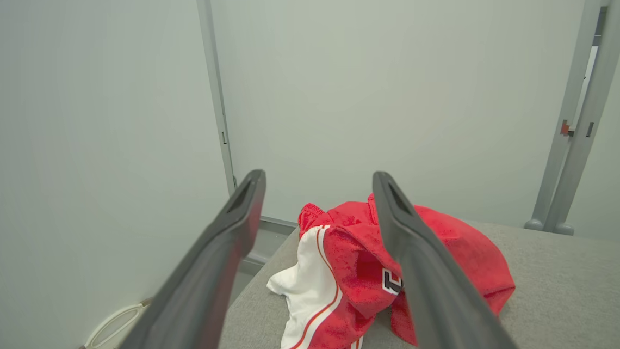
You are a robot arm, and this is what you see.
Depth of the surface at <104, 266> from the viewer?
About 50.5 cm.
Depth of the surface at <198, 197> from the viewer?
About 68.2 cm.
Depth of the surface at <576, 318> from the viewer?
About 26.8 cm.
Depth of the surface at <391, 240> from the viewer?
About 8.4 cm.
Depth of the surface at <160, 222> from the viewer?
About 59.7 cm.
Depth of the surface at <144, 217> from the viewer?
About 56.3 cm.
